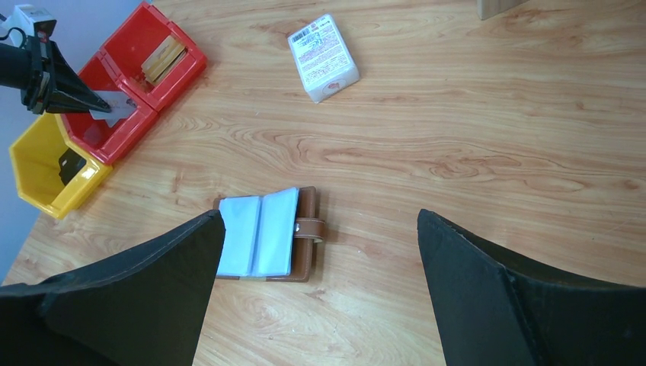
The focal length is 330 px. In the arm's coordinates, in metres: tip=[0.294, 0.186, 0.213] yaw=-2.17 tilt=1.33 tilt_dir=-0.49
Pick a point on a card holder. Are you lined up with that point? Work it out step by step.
Card holder: at (267, 232)
Spot straight below the gripper: (397, 279)
Error right in the image ≈ -0.138 m
Error up in the image ≈ 0.056 m
Image right, in the arm's axes = (cos(yaw), sin(yaw)) = (cos(-2.17), sin(-2.17)) = (-0.564, -0.826)
Image up, in the arm's axes = (-sin(yaw), cos(yaw)) = (0.826, -0.564)
Move = error right × image right + error up × image up = -0.138 × (-0.564, -0.826) + 0.056 × (0.826, -0.564) = (0.124, 0.082) m
Goal = tip + move = (0.294, 0.186) + (0.124, 0.082) = (0.418, 0.268) m
Distance to move = √(0.124² + 0.082²) = 0.149 m
Lined up (within 0.02 m)? 0.149 ≥ 0.02, so no
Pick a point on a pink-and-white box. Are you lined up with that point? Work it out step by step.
Pink-and-white box: at (324, 47)
Spot straight below the gripper: (397, 279)
Error right in the image ≈ -0.058 m
Error up in the image ≈ 0.289 m
Image right, in the arm's axes = (cos(yaw), sin(yaw)) = (cos(-2.17), sin(-2.17)) = (-0.564, -0.826)
Image up, in the arm's axes = (-sin(yaw), cos(yaw)) = (0.826, -0.564)
Move = error right × image right + error up × image up = -0.058 × (-0.564, -0.826) + 0.289 × (0.826, -0.564) = (0.271, -0.115) m
Goal = tip + move = (0.294, 0.186) + (0.271, -0.115) = (0.565, 0.071) m
Distance to move = √(0.271² + (-0.115)²) = 0.294 m
Lined up (within 0.02 m)? 0.294 ≥ 0.02, so no
